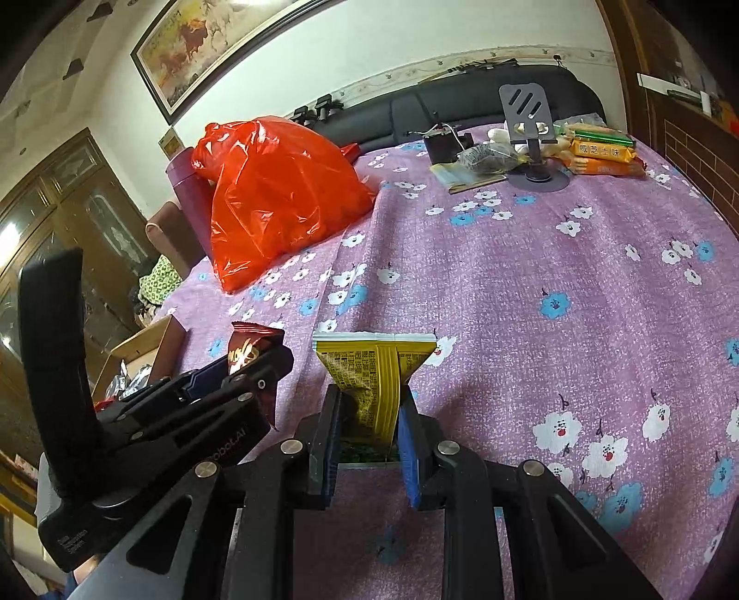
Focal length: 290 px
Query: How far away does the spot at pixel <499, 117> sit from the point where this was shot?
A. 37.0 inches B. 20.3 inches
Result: A
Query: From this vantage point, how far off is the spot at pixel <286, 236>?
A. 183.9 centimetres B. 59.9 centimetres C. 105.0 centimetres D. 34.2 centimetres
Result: D
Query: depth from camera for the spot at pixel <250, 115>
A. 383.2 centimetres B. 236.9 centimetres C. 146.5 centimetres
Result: C
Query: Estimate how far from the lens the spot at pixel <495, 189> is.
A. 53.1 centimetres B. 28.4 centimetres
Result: B
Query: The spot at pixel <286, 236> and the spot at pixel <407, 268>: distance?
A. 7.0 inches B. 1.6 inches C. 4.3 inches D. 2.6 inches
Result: A
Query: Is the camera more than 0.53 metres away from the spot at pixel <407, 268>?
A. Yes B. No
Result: B
